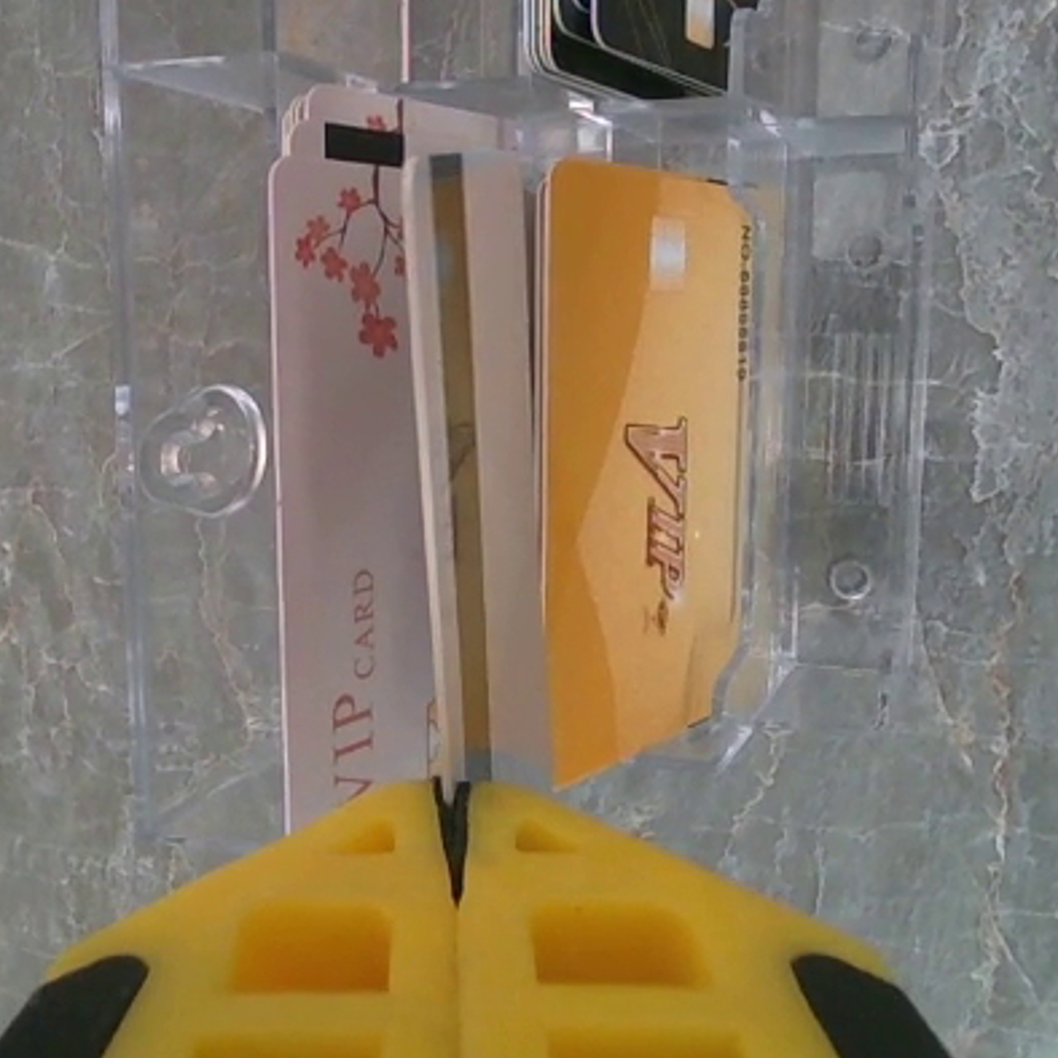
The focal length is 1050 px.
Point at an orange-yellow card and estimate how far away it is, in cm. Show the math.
Position in the image: (643, 248)
Edge pixels: (645, 170), (645, 747)
Apparent size = 747 - 170 = 577 px
Real size ≈ 8.4 cm
Depth = focal length · real size / apparent size = 1050 · 8.4 / 577 = 15.3 cm
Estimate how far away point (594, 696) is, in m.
0.147
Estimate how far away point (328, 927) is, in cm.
7.1
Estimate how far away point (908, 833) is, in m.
0.201
